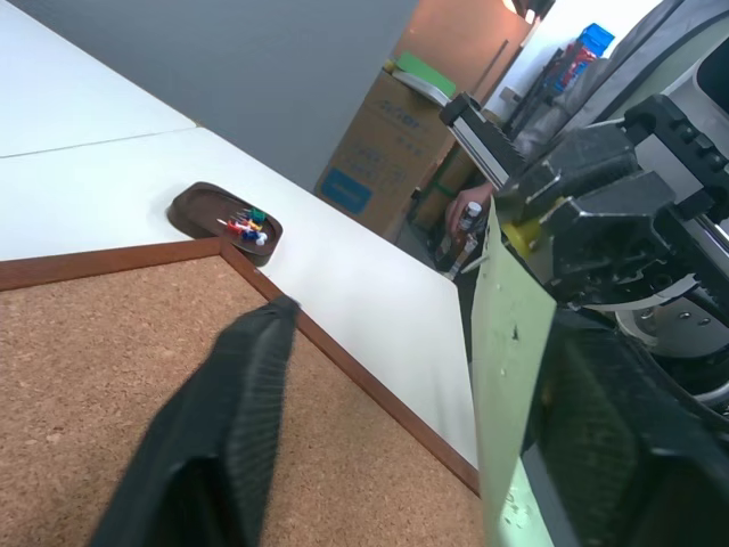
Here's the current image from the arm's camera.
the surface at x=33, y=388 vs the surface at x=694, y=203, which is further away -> the surface at x=33, y=388
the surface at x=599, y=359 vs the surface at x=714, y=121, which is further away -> the surface at x=714, y=121
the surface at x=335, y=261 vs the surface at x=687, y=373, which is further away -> the surface at x=335, y=261
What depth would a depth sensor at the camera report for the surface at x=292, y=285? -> 37.4 cm
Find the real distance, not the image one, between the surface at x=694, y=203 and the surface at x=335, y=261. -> 37.2 cm
